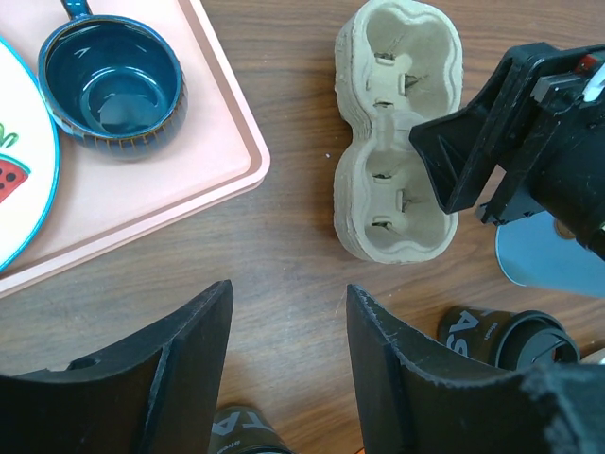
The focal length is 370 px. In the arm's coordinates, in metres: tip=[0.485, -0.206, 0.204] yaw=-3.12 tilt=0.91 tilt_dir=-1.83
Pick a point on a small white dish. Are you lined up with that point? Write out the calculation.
Small white dish: at (30, 156)
Going straight down, the gripper lands at: (225, 262)
Gap right in the picture ≈ -0.135 m
Gap up in the picture ≈ 0.076 m
Picture right, in the arm's axes = (cos(yaw), sin(yaw)) = (cos(-3.12), sin(-3.12)) = (-1.000, -0.022)
Picture up, in the arm's axes = (-sin(yaw), cos(yaw)) = (0.022, -1.000)
Move = gap right × picture right + gap up × picture up = -0.135 × (-1.000, -0.022) + 0.076 × (0.022, -1.000) = (0.137, -0.073) m
Target = tip + move = (0.485, -0.206) + (0.137, -0.073) = (0.622, -0.279) m
Length of the move = √(0.137² + (-0.073)²) = 0.155 m
Lined up (within 0.02 m)? 0.155 ≥ 0.02, so no
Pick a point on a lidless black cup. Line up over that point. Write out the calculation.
Lidless black cup: at (511, 340)
Going straight down, the gripper lands at: (225, 262)
Gap right in the picture ≈ 0.230 m
Gap up in the picture ≈ -0.067 m
Picture right, in the arm's axes = (cos(yaw), sin(yaw)) = (cos(-3.12), sin(-3.12)) = (-1.000, -0.022)
Picture up, in the arm's axes = (-sin(yaw), cos(yaw)) = (0.022, -1.000)
Move = gap right × picture right + gap up × picture up = 0.230 × (-1.000, -0.022) + (-0.067) × (0.022, -1.000) = (-0.231, 0.062) m
Target = tip + move = (0.485, -0.206) + (-0.231, 0.062) = (0.254, -0.144) m
Length of the move = √((-0.231)² + 0.062²) = 0.239 m
Lined up before the move (within 0.02 m)? 0.239 ≥ 0.02, so no
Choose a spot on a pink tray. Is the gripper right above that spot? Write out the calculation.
Pink tray: at (110, 202)
Going straight down, the gripper lands at: (225, 262)
Gap right in the picture ≈ -0.089 m
Gap up in the picture ≈ 0.047 m
Picture right, in the arm's axes = (cos(yaw), sin(yaw)) = (cos(-3.12), sin(-3.12)) = (-1.000, -0.022)
Picture up, in the arm's axes = (-sin(yaw), cos(yaw)) = (0.022, -1.000)
Move = gap right × picture right + gap up × picture up = -0.089 × (-1.000, -0.022) + 0.047 × (0.022, -1.000) = (0.090, -0.045) m
Target = tip + move = (0.485, -0.206) + (0.090, -0.045) = (0.575, -0.251) m
Length of the move = √(0.090² + (-0.045)²) = 0.101 m
Lined up (within 0.02 m)? 0.101 ≥ 0.02, so no
